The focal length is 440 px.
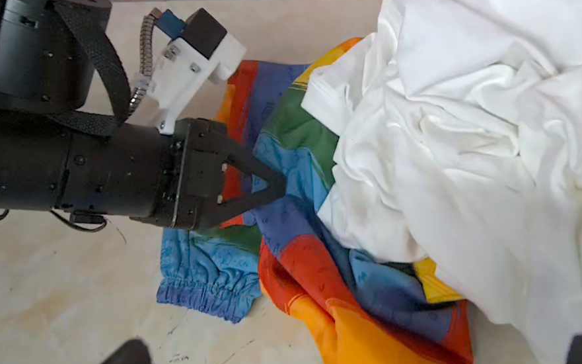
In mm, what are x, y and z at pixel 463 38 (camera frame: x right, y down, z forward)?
(109, -85, 259)

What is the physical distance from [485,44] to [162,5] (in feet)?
1.839

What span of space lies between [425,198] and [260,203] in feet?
0.413

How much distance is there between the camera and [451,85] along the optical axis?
0.273 m

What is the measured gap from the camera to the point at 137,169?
29.7 centimetres

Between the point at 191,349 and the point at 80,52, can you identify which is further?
the point at 191,349

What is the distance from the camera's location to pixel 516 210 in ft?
0.804

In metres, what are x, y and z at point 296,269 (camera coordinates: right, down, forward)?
(0.006, 0.053, 0.313)

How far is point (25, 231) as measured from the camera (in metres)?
0.529

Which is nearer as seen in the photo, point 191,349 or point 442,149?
point 442,149

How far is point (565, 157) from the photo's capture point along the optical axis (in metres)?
0.218

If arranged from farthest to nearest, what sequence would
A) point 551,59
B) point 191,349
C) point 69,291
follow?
point 69,291 → point 191,349 → point 551,59

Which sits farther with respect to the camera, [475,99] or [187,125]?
[187,125]

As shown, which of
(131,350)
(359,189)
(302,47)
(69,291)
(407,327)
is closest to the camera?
(131,350)

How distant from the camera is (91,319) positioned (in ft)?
1.451

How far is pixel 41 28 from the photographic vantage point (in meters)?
0.233

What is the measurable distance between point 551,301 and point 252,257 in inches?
9.41

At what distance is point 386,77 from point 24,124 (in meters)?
0.221

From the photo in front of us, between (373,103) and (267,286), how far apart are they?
0.148 metres

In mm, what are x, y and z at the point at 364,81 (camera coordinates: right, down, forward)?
(60, -75, 341)

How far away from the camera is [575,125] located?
0.711 ft

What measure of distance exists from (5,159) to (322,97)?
0.669 feet

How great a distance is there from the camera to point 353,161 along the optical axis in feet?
1.088
